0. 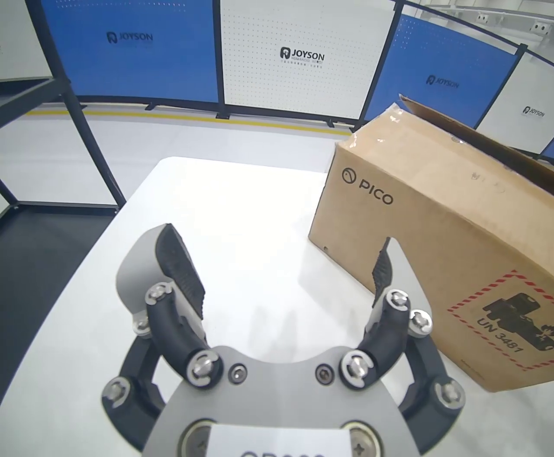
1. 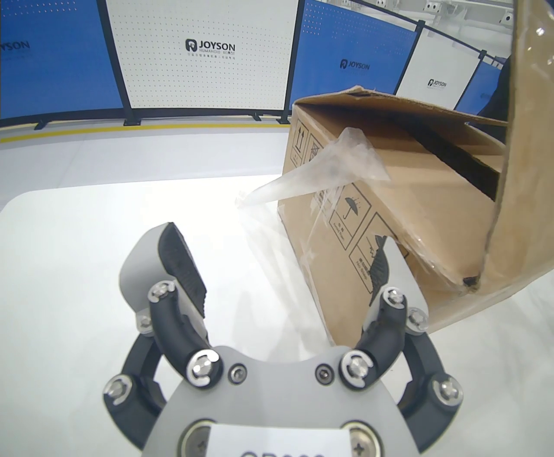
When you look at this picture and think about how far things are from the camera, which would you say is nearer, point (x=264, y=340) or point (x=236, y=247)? Point (x=264, y=340).
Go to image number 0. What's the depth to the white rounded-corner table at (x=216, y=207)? 371mm.
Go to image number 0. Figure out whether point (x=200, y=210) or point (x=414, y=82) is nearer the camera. Point (x=200, y=210).
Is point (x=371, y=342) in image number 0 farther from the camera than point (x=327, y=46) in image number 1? No.
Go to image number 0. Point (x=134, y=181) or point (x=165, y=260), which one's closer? Point (x=165, y=260).
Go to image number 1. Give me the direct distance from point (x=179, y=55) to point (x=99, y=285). 2156mm.
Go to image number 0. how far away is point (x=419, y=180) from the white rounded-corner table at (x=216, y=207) 305mm.
